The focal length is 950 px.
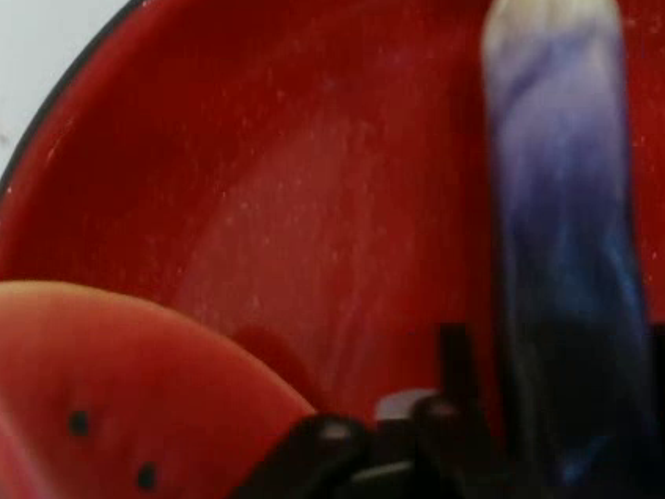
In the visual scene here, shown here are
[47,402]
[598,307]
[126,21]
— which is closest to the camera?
[47,402]

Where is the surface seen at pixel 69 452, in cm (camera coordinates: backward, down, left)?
(-14.7, 3.0, 3.9)

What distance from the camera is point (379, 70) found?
0.753ft

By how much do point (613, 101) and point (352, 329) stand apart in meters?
0.08

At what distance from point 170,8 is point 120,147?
0.03 m

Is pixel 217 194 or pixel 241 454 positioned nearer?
pixel 241 454

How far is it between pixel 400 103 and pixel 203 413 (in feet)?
0.32

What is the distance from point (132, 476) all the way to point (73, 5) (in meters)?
0.14

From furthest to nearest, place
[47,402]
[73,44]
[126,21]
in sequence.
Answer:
[73,44], [126,21], [47,402]

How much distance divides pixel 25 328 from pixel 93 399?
15 mm

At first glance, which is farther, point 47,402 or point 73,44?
point 73,44

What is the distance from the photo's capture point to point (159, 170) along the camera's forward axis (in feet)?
0.76

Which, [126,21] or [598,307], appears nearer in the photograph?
[598,307]

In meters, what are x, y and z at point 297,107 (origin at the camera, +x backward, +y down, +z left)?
(-0.231, -0.035, 0.008)

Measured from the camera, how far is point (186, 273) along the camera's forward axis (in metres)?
0.23

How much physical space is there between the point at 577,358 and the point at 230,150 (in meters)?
0.10

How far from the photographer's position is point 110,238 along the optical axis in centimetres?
23.1

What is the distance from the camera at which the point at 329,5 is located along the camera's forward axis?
0.23 metres

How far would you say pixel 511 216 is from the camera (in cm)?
19.3

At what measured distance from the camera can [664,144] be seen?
0.22 meters

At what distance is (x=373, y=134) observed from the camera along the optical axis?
22.9cm

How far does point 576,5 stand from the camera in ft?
0.62

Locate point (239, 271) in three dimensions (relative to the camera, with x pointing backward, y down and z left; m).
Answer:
(-0.232, 0.005, 0.022)
